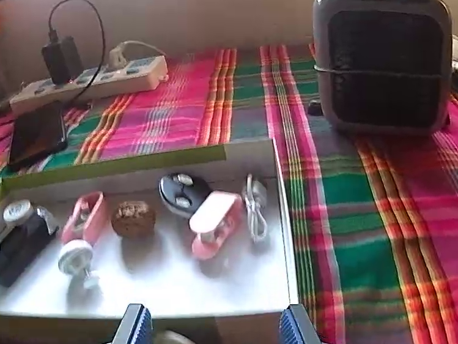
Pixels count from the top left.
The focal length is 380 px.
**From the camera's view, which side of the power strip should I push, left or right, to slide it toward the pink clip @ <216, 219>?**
Left.

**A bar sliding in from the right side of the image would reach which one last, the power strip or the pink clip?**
The power strip.

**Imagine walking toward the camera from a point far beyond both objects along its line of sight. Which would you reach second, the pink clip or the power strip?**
The pink clip.

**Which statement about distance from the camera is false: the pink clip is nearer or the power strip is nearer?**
The power strip is nearer.

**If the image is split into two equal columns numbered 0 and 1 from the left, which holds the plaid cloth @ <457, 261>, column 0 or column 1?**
Column 1.

